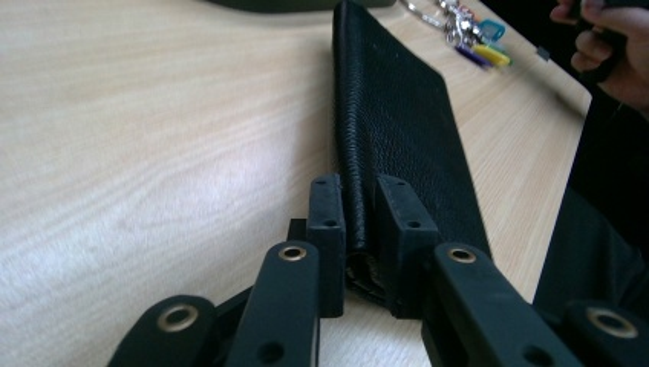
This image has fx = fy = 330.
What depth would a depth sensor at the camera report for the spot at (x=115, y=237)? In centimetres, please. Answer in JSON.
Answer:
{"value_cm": 10.5}
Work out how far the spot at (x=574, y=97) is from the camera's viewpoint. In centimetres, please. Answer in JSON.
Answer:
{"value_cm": 44.2}
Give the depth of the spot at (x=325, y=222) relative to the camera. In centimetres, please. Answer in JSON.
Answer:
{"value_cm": 7.9}
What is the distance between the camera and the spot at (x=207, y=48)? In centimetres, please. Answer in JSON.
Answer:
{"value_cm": 17.8}
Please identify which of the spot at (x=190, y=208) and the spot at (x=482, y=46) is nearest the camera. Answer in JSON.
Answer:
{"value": "spot at (x=190, y=208)"}
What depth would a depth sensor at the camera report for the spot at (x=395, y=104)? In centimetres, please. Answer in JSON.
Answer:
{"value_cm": 17.7}
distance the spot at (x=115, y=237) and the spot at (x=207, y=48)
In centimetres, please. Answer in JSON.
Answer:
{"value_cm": 11.6}
